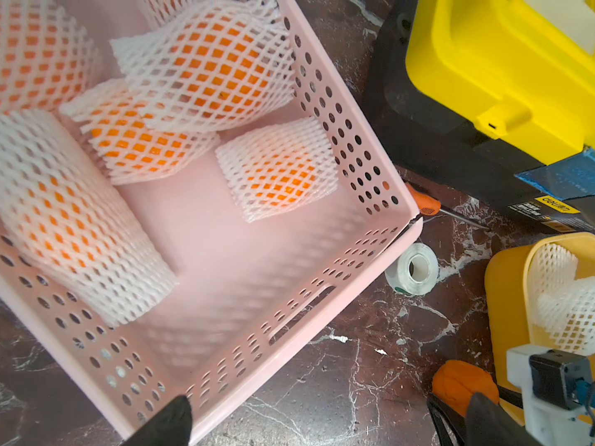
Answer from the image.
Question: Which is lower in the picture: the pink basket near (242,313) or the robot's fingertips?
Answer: the robot's fingertips

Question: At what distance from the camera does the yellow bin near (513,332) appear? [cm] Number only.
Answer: 32.6

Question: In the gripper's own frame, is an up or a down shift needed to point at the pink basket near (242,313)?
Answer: down

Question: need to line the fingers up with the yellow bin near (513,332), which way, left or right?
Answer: right

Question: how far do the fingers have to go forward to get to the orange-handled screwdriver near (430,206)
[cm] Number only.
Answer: 24.7

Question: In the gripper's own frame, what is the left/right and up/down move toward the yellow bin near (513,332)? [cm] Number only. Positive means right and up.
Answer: (21.6, -14.2)

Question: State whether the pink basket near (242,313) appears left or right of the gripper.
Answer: left

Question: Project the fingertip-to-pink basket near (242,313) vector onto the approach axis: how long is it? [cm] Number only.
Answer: 14.7

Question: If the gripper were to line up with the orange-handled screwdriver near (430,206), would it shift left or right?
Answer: right

